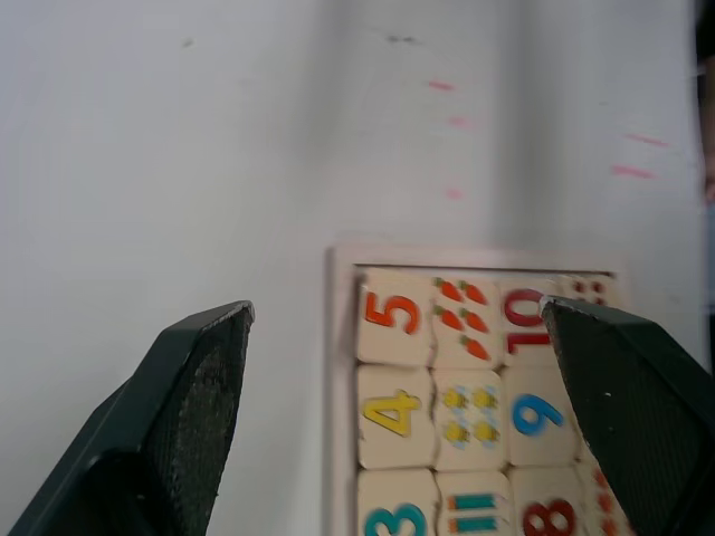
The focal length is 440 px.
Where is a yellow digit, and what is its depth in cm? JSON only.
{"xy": [375, 408], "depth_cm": 15.8}
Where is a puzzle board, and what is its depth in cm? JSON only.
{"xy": [455, 438], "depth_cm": 15.9}
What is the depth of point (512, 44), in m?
0.214
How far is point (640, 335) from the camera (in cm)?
7.2
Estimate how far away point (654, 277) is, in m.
0.194
